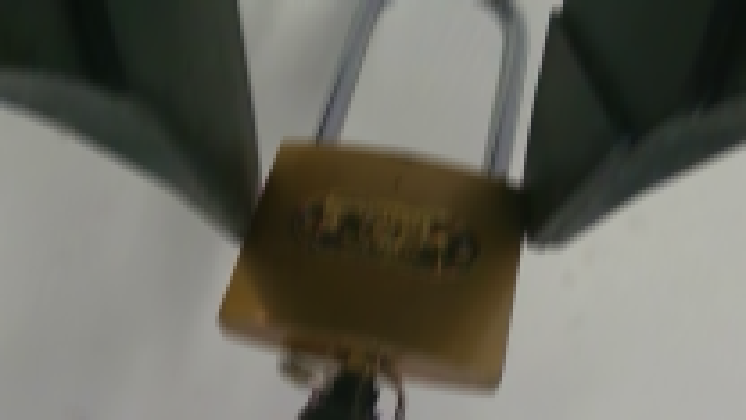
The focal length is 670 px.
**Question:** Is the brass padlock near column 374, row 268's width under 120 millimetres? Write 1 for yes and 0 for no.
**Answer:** 1

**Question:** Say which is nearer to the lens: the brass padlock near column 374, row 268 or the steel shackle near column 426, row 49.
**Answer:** The brass padlock.

